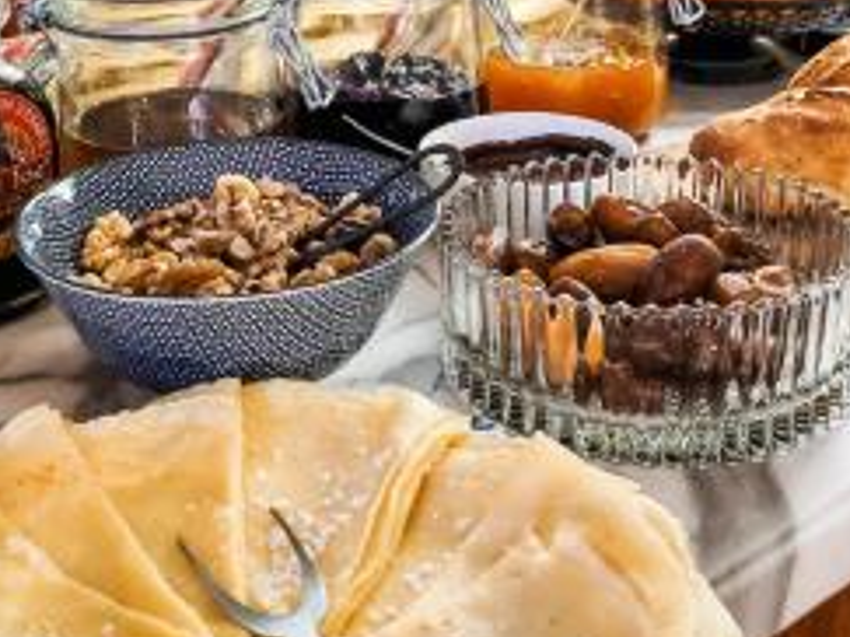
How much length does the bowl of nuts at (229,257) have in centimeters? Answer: 14.9 centimetres
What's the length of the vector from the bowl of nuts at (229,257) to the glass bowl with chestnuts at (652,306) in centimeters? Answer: 15.8 centimetres
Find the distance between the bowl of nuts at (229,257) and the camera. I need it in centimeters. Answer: 77.8 centimetres
